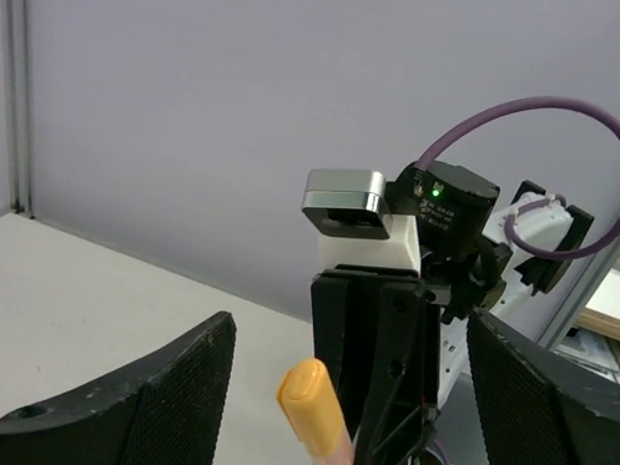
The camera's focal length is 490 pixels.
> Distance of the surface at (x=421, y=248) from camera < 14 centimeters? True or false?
false
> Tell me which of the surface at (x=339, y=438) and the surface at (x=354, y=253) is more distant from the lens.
the surface at (x=354, y=253)
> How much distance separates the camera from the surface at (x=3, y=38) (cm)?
around 84.2 centimeters
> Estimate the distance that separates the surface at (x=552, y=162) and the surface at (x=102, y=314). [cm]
around 73.1 centimeters
